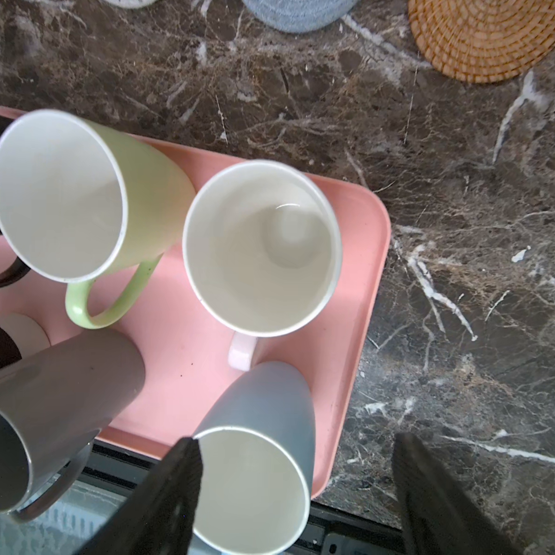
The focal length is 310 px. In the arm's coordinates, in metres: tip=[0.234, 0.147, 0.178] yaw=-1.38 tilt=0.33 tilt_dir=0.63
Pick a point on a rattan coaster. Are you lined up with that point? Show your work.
Rattan coaster: at (481, 41)
Spot straight below the gripper: (327, 306)
Gap right in the picture ≈ 0.099 m
Gap up in the picture ≈ 0.177 m
Picture right, in the arm's axes = (cos(yaw), sin(yaw)) = (cos(-1.38), sin(-1.38)) = (0.190, -0.982)
Picture up, in the arm's axes = (-sin(yaw), cos(yaw)) = (0.982, 0.190)
Move = gap right * picture right + gap up * picture up = 0.099 * (0.190, -0.982) + 0.177 * (0.982, 0.190) = (0.193, -0.064) m
Target = tip + move = (0.234, 0.147) + (0.193, -0.064) = (0.427, 0.083) m
Distance to move = sqrt(0.193^2 + (-0.064)^2) = 0.203 m
Lined up (within 0.02 m)? 0.203 >= 0.02, so no
